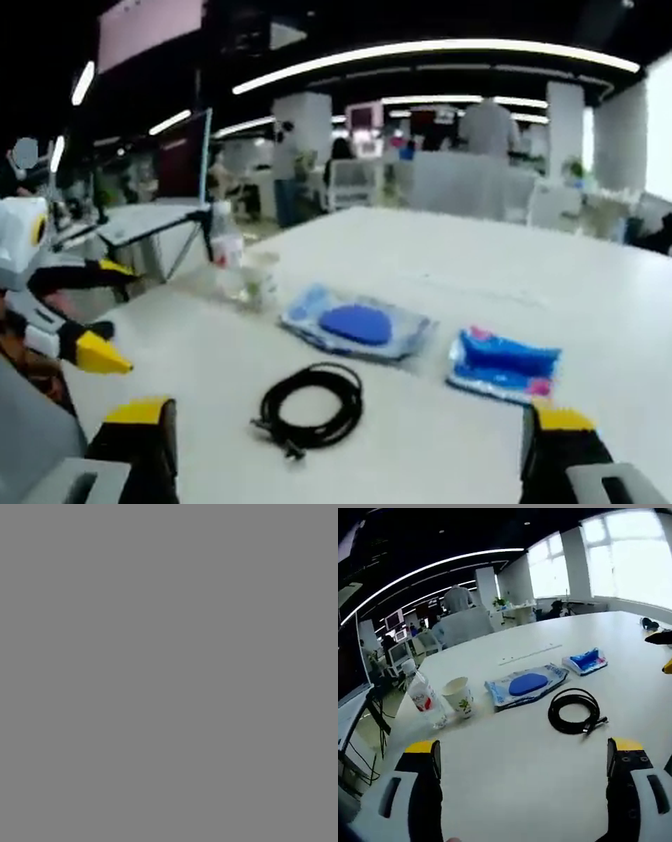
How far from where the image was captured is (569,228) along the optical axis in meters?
3.46

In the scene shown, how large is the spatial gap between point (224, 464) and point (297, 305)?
0.27 metres

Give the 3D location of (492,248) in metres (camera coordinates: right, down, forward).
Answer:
(0.411, -0.017, 0.709)

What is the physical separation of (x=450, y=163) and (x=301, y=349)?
1.17 meters

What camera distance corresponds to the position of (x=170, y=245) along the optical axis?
1.76m

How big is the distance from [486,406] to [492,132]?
102.22 inches

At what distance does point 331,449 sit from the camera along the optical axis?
22.8cm

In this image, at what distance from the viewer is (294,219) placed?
149.43 inches

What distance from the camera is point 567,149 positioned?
390.2cm

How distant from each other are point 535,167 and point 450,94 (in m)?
2.13

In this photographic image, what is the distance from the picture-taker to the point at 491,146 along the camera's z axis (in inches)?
88.57

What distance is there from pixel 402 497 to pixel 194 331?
385 millimetres

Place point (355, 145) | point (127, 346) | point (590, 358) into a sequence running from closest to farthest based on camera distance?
point (590, 358) < point (127, 346) < point (355, 145)

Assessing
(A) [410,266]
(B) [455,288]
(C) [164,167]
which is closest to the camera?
(B) [455,288]

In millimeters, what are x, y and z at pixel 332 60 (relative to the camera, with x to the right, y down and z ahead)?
(-78, -3044, 4033)

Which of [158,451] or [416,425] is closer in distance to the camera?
[158,451]

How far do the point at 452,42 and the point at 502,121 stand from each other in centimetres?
193.1

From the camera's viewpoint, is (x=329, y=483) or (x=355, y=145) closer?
(x=329, y=483)

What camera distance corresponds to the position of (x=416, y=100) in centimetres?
515.0

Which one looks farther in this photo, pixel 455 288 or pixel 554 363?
pixel 455 288

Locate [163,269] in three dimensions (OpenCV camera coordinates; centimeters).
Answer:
(-114.0, 9.3, 174.0)

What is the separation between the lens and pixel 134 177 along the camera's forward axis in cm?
438.1

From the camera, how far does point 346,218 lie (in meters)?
1.07
